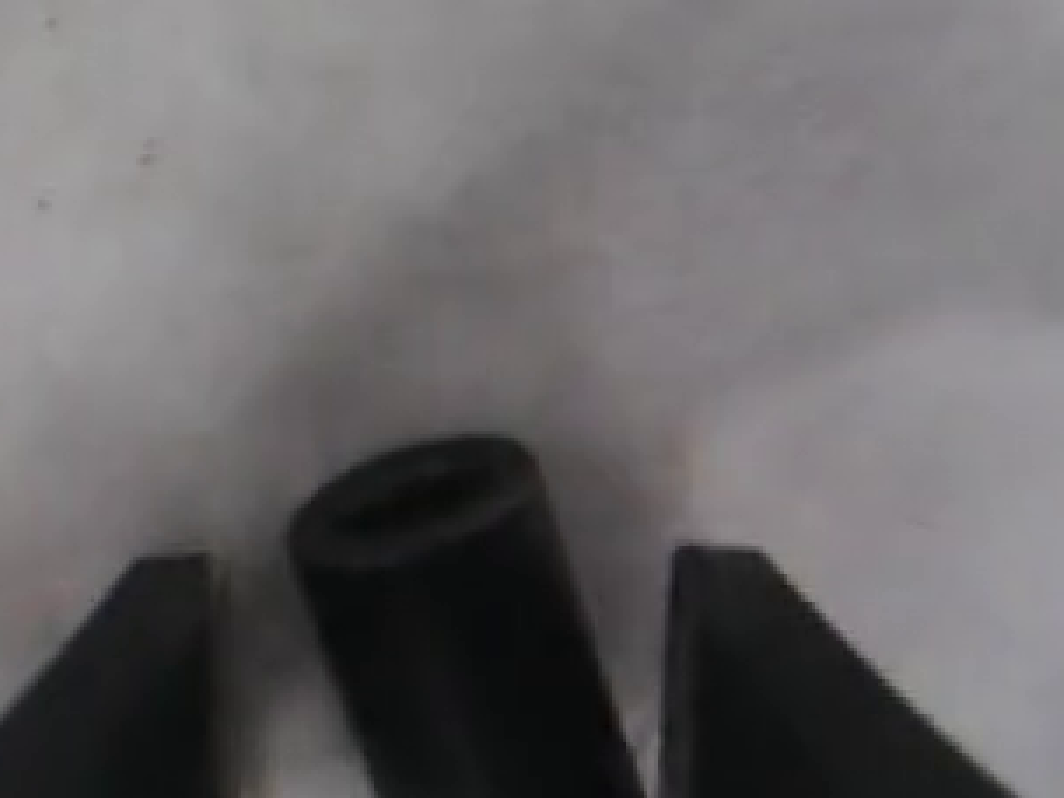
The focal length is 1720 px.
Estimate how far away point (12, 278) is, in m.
0.119
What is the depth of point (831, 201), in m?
0.135
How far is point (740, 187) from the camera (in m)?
0.133
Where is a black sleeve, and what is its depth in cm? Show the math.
Pixel: (474, 719)
Edge pixels: (365, 763), (605, 676)
Span in the image = sqrt((605 - 365)^2 + (763 - 676)^2) = 255 px
Real span ≈ 1.8 cm
Distance from the camera = focal length * real span / span in the image = 1720 * 1.8 / 255 = 12.1 cm
